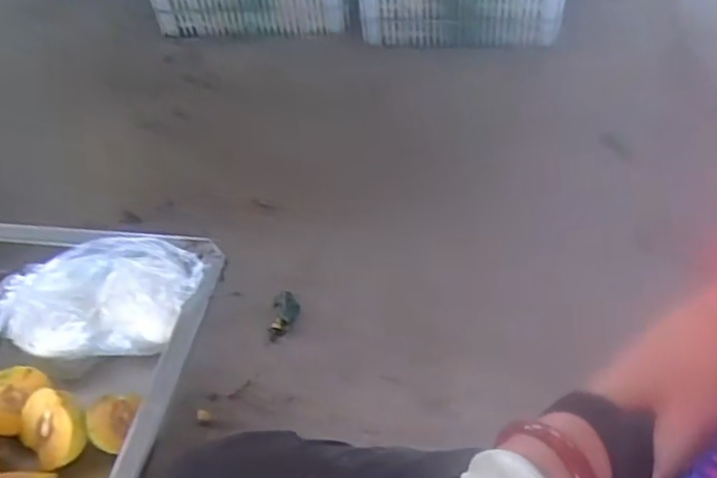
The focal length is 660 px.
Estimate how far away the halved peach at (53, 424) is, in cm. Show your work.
Opposite edges: (52, 387), (52, 471)
Real size ≈ 7.0 cm
Size in the image = 471 - 387 = 84 px
Distance = focal length · real size / size in the image = 660 · 7.0 / 84 = 55.0 cm
